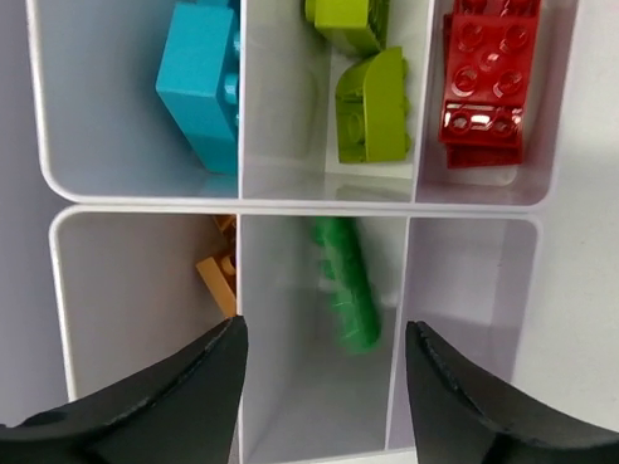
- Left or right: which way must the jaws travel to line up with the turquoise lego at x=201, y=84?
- left
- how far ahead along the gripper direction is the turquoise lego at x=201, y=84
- approximately 5.8 centimetres
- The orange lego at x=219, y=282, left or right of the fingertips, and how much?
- left: 5.0 centimetres
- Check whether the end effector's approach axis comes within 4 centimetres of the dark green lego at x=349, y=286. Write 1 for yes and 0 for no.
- 0
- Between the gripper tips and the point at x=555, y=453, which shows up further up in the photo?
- the gripper tips
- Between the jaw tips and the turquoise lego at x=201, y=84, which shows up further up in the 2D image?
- the turquoise lego at x=201, y=84
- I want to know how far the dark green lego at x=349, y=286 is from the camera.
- approximately 23.1 centimetres
